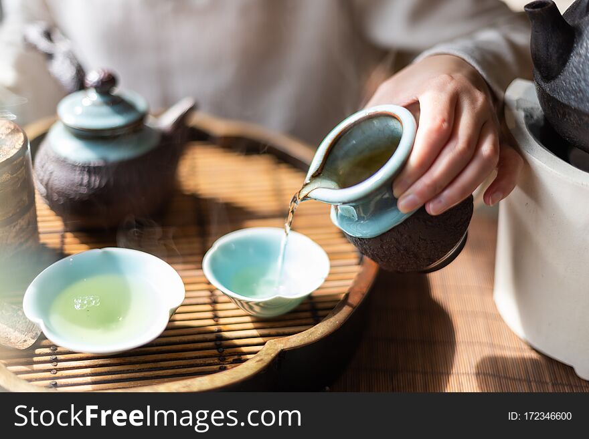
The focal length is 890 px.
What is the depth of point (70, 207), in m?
0.553
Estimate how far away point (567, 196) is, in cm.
45.2
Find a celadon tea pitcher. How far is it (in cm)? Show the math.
Location: (371, 196)
Edge pixels: (335, 127), (436, 269)
Size in the image = sqrt((436 - 335)^2 + (269 - 127)^2) = 174 px
True size: about 9.0 cm
Depth = focal length * true size / size in the image = 890 * 9.0 / 174 = 46.0 cm
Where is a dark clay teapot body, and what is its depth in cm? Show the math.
Location: (109, 155)
Edge pixels: (49, 206), (189, 99)
Size in the image = sqrt((189 - 49)^2 + (206 - 99)^2) = 176 px
True size: about 11.0 cm
Depth = focal length * true size / size in the image = 890 * 11.0 / 176 = 55.6 cm
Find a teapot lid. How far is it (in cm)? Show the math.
Location: (102, 107)
Edge pixels: (57, 107), (146, 107)
Size in the image = 146 - 57 = 89 px
True size: about 5.5 cm
Depth = focal length * true size / size in the image = 890 * 5.5 / 89 = 55.0 cm
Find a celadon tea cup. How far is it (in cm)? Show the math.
Location: (104, 300)
Edge pixels: (24, 308), (183, 290)
Size in the image = sqrt((183 - 24)^2 + (308 - 290)^2) = 160 px
True size: about 8.7 cm
Depth = focal length * true size / size in the image = 890 * 8.7 / 160 = 48.4 cm
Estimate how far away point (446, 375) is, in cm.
49.9
